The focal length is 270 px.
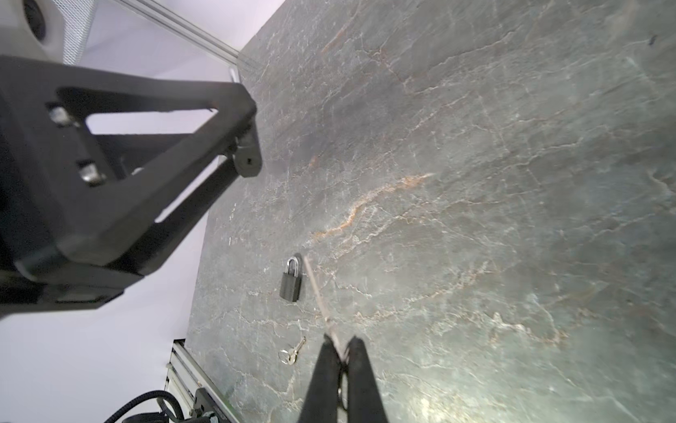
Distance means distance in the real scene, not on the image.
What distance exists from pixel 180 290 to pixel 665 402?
774 millimetres

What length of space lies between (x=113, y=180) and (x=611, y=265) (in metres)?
0.24

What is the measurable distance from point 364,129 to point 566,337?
0.795 feet

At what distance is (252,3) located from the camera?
0.61 metres

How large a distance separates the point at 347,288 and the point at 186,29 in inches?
30.44

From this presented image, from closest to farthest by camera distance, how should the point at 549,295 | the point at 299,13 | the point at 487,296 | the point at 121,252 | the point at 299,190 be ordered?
the point at 121,252 → the point at 549,295 → the point at 487,296 → the point at 299,190 → the point at 299,13

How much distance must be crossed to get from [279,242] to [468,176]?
10.95 inches

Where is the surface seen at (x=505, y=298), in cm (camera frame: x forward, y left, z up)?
(18.4, -11.2, -5.4)

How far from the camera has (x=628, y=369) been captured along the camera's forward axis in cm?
13.9

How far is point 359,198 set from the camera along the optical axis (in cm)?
29.9

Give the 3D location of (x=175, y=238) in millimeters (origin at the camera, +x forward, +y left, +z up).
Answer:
(135, 79, -12)

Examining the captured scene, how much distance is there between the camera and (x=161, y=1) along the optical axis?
0.65m

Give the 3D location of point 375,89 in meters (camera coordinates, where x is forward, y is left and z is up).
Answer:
(0.309, -0.044, 0.132)

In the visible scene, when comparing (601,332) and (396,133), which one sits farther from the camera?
(396,133)

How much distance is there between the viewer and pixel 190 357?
59.2 cm

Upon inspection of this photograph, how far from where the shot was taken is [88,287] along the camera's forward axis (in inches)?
3.88

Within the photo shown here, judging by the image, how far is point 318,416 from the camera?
6.5cm

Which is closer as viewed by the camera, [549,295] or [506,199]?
[549,295]

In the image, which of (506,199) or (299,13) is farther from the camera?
(299,13)

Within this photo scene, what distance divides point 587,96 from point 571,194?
0.193ft

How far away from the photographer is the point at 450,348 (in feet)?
0.67

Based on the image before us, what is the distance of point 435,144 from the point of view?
0.24m

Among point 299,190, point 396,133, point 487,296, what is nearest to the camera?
point 487,296
